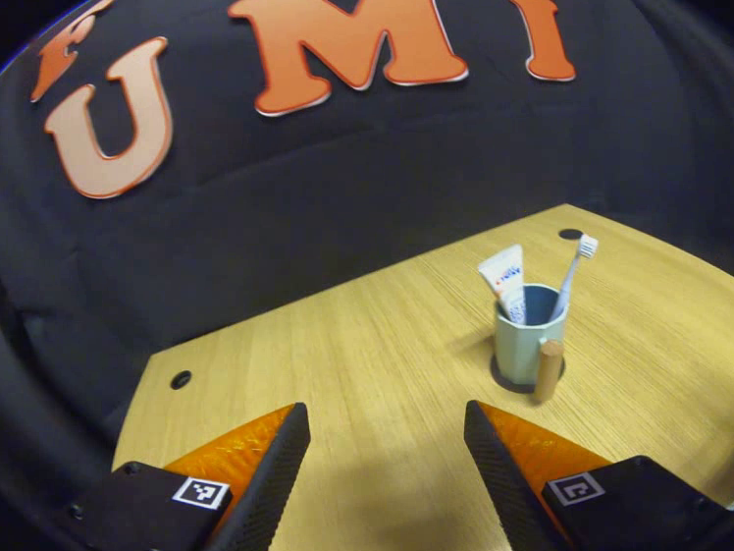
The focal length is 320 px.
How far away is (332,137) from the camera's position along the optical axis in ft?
1.54

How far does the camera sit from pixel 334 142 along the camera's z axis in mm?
474

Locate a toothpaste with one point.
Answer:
[502, 275]

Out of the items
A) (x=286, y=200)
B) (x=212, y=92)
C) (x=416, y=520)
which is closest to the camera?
(x=416, y=520)

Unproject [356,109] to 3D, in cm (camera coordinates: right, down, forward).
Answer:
(-2.1, -31.3, 44.9)

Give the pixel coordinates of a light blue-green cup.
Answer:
(527,337)

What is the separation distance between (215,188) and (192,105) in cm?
17.0

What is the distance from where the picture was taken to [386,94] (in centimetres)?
44.3

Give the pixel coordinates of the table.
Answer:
(365,361)

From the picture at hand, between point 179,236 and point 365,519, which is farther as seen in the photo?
point 179,236

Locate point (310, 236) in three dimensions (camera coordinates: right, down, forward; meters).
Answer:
(-0.103, -0.081, 0.556)

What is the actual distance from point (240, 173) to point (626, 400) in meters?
0.66

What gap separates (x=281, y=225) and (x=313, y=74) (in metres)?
0.30

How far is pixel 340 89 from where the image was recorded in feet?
1.38

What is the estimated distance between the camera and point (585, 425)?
0.24 metres

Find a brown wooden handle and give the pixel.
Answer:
[548, 371]

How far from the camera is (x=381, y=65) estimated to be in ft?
1.33

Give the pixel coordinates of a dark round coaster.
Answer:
[504, 383]

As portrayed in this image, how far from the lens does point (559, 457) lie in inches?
3.15

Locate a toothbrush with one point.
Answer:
(564, 297)

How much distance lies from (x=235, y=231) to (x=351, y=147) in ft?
0.85

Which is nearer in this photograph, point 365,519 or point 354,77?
point 365,519

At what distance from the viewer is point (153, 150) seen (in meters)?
0.38
